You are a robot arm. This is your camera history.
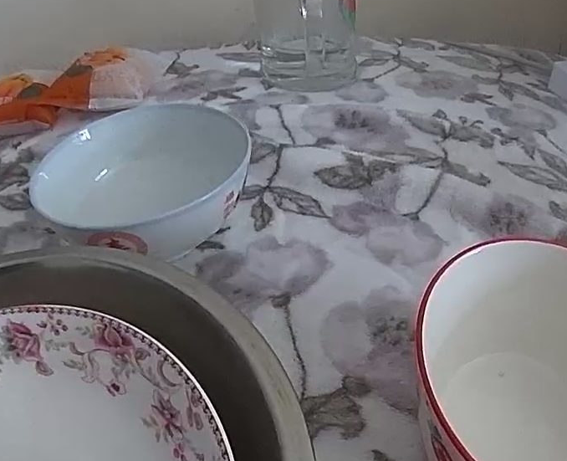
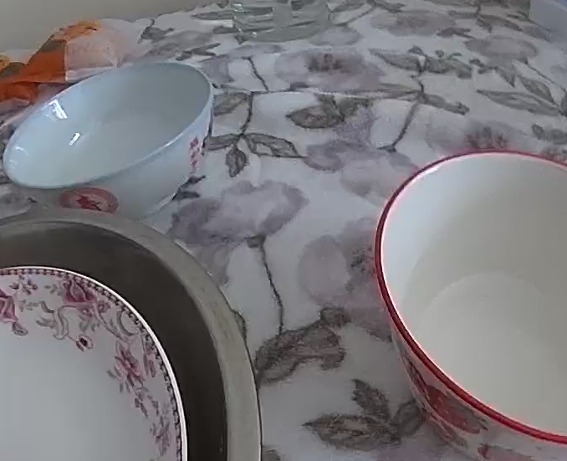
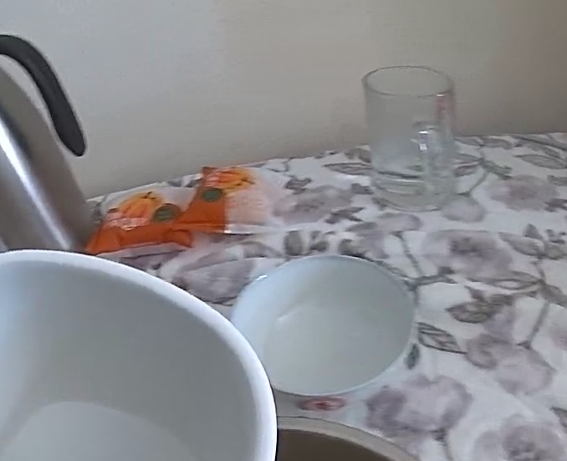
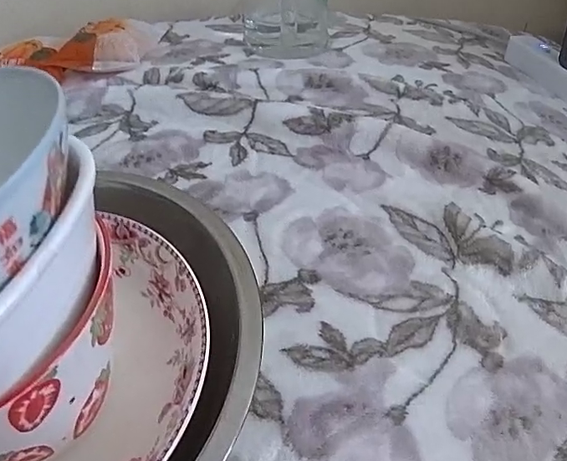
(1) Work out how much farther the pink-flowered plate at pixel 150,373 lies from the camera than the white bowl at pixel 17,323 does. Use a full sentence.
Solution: The depth of the pink-flowered plate at pixel 150,373 minus the depth of the white bowl at pixel 17,323 comes out to 8.1 cm.
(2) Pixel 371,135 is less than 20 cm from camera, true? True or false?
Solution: false
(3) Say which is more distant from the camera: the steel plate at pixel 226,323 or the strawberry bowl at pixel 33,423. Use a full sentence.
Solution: Of the steel plate at pixel 226,323 and the strawberry bowl at pixel 33,423, the one farther from the camera is the steel plate.
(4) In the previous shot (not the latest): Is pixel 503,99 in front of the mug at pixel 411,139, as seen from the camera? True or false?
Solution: false
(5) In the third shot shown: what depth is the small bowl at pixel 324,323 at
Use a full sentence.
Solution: From the lens, the small bowl at pixel 324,323 is about 33.2 cm away.
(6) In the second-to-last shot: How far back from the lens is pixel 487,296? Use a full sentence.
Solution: The camera sees pixel 487,296 at a depth of 35.7 cm.
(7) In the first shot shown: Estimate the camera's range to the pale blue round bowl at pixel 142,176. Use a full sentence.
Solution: Seen from the camera, the pale blue round bowl at pixel 142,176 lies at a depth of 28.2 cm.
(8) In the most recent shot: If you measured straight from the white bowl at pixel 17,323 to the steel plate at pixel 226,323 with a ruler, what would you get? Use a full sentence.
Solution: A straight line from the white bowl at pixel 17,323 to the steel plate at pixel 226,323 would be 8.4 cm long.
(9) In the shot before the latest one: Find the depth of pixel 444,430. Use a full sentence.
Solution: Pixel 444,430 lies at roughly 28.6 cm from the camera.
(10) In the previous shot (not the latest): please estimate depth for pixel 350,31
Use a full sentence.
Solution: The distance from the camera to pixel 350,31 is 53.9 cm.
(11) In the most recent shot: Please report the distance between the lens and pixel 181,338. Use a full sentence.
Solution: In camera coordinates, pixel 181,338 has a depth of 19.1 cm.
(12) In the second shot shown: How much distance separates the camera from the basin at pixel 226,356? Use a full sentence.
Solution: Measured from the camera, the basin at pixel 226,356 is 12.9 cm away.
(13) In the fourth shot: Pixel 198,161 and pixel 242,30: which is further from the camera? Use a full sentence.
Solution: As for pixel 198,161 and pixel 242,30, the farther away is pixel 242,30.
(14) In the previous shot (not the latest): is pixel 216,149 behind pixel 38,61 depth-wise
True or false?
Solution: true
